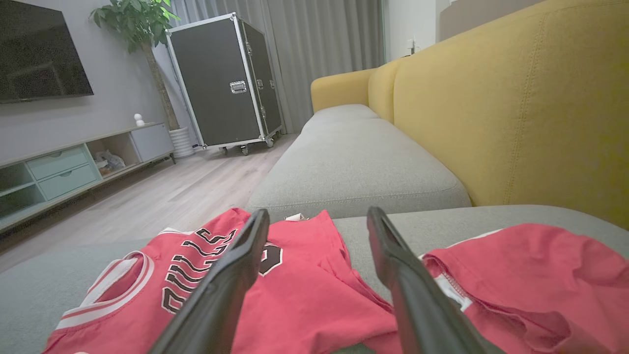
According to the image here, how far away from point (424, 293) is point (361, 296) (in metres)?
0.151

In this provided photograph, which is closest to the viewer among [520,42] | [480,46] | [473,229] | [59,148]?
[473,229]

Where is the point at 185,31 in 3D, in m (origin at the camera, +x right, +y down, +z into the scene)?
(-1.207, -1.561, 2.229)

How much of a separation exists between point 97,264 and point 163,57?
368.0 cm

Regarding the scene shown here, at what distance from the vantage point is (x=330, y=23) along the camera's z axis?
305.3 cm

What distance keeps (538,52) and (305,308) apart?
552 mm

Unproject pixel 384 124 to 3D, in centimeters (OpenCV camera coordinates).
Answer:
(35.8, -37.3, 124.7)

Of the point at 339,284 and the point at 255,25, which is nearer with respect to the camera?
the point at 339,284

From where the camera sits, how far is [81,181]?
1.818m

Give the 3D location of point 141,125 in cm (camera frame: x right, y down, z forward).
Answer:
(-190.0, -79.0, 262.2)

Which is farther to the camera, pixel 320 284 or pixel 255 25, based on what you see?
pixel 255 25

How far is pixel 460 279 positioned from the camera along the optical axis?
0.196 metres

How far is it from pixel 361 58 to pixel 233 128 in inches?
76.48

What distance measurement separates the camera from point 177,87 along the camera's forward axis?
3.321 meters

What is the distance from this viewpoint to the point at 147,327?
0.218 metres

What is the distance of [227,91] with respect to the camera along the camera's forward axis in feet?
7.953

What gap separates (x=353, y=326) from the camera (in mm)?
186

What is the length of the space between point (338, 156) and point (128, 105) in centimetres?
300.5

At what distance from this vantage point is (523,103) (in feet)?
1.389

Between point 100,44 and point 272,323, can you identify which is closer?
point 272,323

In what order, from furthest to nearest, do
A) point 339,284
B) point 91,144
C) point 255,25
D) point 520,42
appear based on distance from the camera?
1. point 255,25
2. point 91,144
3. point 520,42
4. point 339,284

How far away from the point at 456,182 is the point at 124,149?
2.871 meters

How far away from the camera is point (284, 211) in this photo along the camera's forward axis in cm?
59.7
